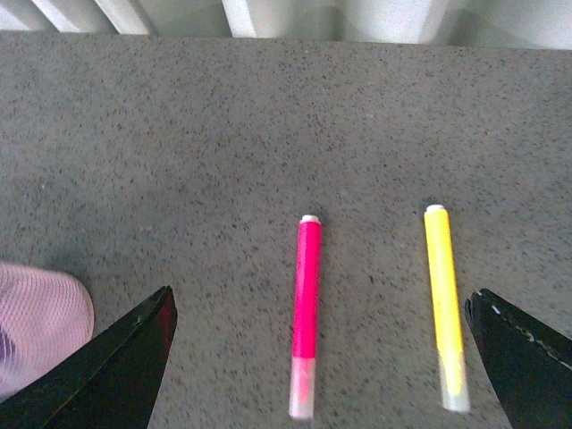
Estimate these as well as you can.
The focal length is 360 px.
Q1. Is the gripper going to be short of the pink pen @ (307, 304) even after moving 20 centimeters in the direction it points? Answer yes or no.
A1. no

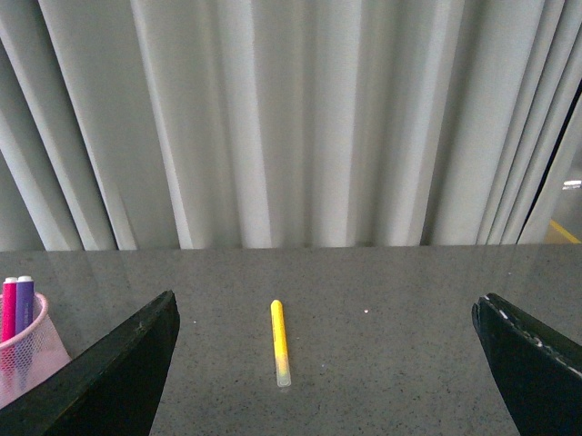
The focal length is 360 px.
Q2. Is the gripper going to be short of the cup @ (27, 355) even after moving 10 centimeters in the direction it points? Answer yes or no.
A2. yes

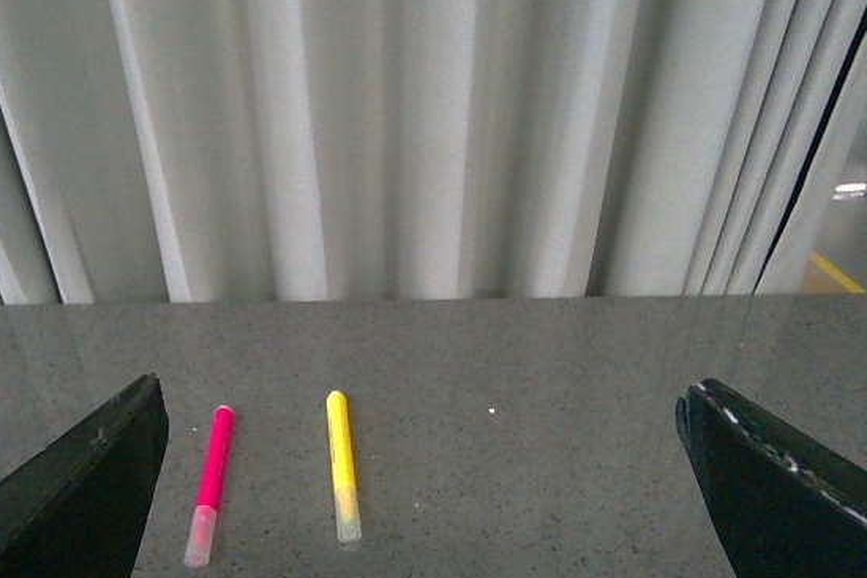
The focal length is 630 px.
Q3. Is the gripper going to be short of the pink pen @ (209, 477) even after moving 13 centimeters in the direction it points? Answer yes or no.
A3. yes

